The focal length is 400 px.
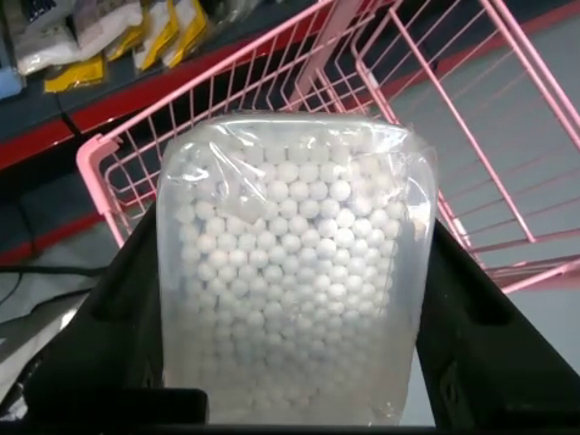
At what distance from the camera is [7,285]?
108.0cm

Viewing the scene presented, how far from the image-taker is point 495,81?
1315 mm

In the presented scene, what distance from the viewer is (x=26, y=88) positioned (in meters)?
0.633

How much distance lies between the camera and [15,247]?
99.7 cm

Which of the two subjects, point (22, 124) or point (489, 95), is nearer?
point (22, 124)

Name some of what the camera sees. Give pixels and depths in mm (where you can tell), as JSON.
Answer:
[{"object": "cart", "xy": [94, 162], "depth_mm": 428}, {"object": "tub", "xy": [284, 267]}]

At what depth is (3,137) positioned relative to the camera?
2.075 feet

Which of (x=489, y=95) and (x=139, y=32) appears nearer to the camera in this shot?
(x=139, y=32)

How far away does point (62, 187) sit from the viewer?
1.000 m

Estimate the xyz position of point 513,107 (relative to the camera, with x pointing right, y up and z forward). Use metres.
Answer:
(0.698, 0.345, 1.321)

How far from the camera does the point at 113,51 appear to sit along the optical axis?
0.632 m

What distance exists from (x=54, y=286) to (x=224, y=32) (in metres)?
0.878

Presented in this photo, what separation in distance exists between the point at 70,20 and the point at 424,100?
3.339ft

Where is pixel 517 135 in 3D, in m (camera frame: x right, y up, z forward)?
(0.706, 0.255, 1.317)

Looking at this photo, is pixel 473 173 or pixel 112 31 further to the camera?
pixel 473 173

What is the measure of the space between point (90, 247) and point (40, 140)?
0.500 m

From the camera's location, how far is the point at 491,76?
1.312 m

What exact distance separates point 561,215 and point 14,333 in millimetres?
1523
